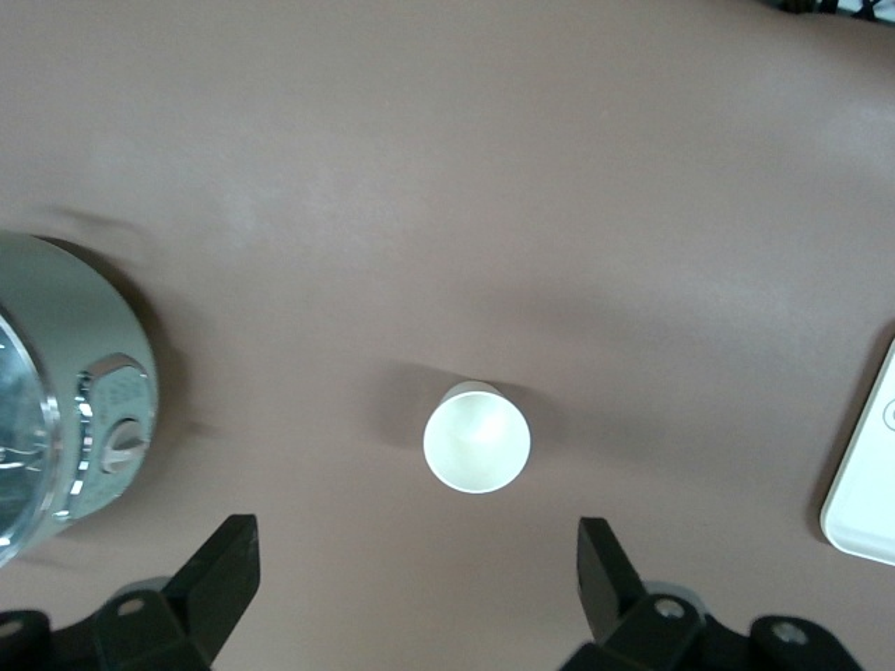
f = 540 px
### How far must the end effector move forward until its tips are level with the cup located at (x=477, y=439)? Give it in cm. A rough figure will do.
around 24 centimeters

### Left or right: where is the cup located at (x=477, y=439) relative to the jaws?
right

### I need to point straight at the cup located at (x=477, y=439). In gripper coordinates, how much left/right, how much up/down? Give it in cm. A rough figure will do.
3 centimeters to the right; 3 centimeters down

